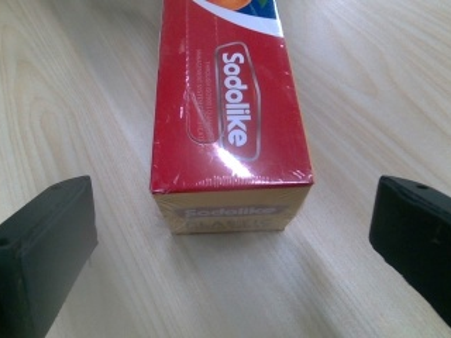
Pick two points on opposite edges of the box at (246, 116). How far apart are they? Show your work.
Actual span: about 4.9 cm
Opposite edges: (155, 116), (300, 116)
Span in the image = 300 - 155 = 145 px
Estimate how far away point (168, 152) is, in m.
0.10
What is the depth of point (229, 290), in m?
0.13
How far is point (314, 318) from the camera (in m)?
0.12
